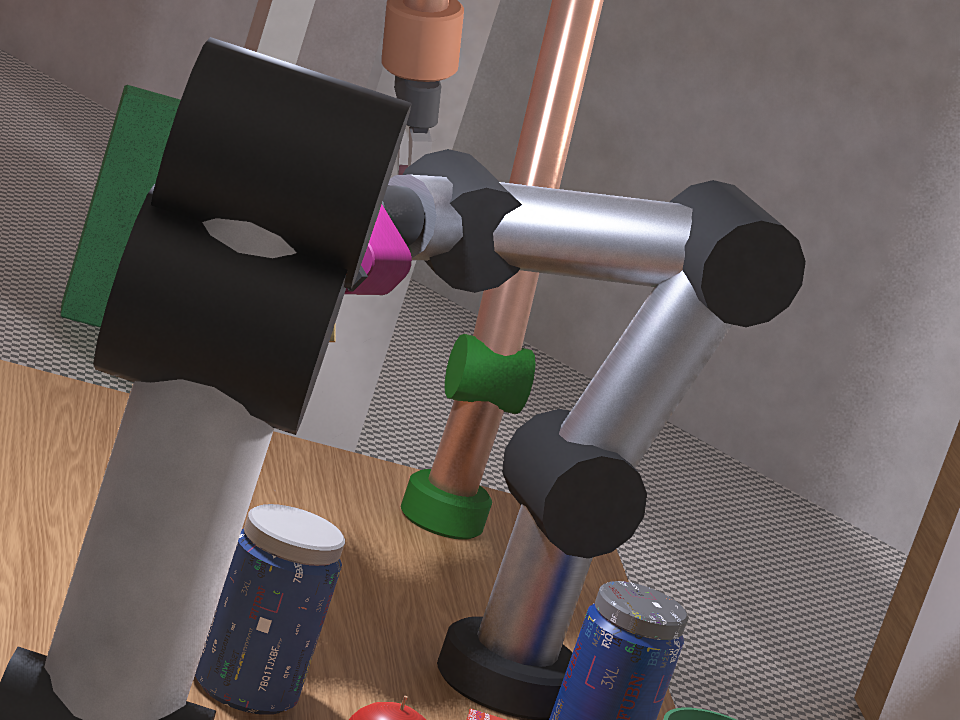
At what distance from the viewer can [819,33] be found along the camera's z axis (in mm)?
5392

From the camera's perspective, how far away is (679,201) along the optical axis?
7.843ft

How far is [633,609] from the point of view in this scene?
2329 mm

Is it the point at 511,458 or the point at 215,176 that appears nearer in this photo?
the point at 215,176

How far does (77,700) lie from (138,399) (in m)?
0.168

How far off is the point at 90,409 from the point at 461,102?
1.841 meters

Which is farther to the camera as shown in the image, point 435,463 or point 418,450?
point 418,450

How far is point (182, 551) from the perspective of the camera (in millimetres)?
1746

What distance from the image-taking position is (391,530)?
2.709 m

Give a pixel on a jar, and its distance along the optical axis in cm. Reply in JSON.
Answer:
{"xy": [622, 656], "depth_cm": 232.6}

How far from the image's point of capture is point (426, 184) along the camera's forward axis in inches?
92.98

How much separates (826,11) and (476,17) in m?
1.073

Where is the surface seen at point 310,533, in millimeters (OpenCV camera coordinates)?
(-119, 122, 2256)

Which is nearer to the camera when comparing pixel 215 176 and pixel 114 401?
pixel 215 176

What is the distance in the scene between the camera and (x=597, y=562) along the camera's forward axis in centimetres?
279.4

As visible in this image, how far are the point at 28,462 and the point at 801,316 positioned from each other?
2986 mm

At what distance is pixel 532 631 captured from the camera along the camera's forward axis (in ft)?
7.917

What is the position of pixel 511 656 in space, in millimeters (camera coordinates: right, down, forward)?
(24, 224, 2420)
